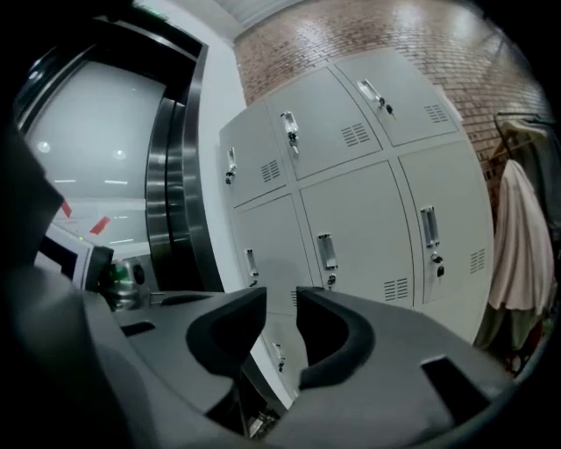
- Let me know the depth of the spot at (308, 153). In centimeters, please.
= 35.7
- dist the spot at (310, 215) to the spot at (390, 193)? In centimeters, please.
= 22.5
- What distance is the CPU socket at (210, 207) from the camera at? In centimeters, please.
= not in the image
- Find any lockers and give the pixel.
= (367, 210)
